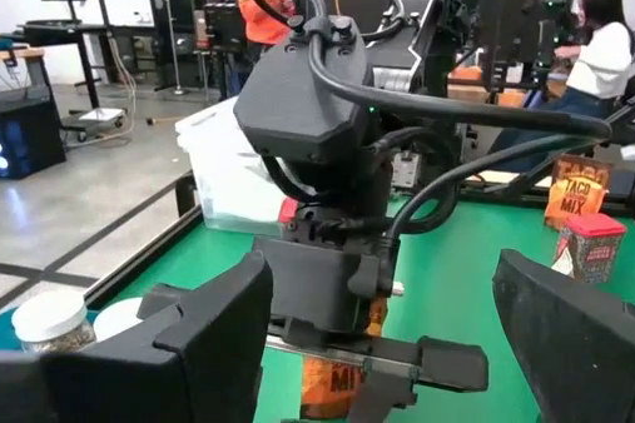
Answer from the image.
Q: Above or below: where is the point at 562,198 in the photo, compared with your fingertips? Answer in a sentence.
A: The point at 562,198 appears above the fingertips in the photo.
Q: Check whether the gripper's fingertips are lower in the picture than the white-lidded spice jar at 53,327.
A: Nope.
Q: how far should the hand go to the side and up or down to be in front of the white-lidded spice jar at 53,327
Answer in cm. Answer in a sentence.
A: The in-plane displacement between the gripper axis and the white-lidded spice jar at 53,327 amounts to 23.0cm left and 13.6cm down.
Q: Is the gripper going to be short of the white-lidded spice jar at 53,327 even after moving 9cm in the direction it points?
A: yep
